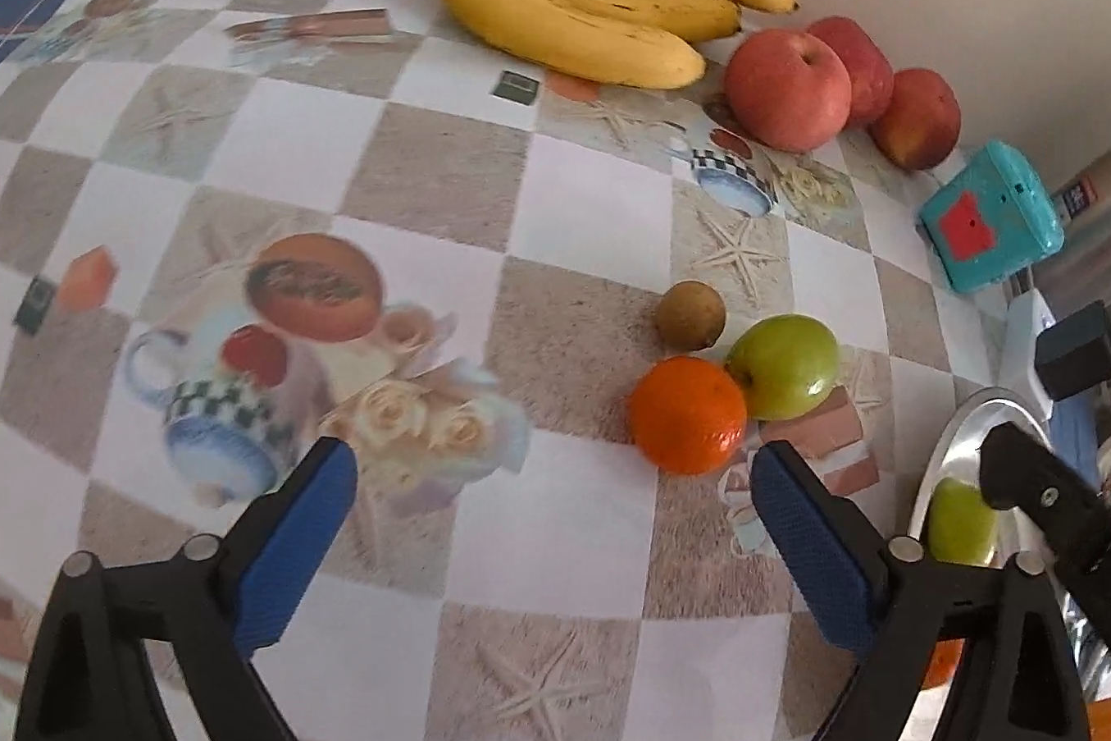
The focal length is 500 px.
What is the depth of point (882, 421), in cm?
19.8
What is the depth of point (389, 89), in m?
0.205
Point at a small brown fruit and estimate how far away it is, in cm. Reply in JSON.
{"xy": [690, 316], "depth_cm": 17.0}
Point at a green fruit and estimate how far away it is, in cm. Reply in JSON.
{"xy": [785, 365], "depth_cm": 15.8}
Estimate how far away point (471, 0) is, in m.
0.212
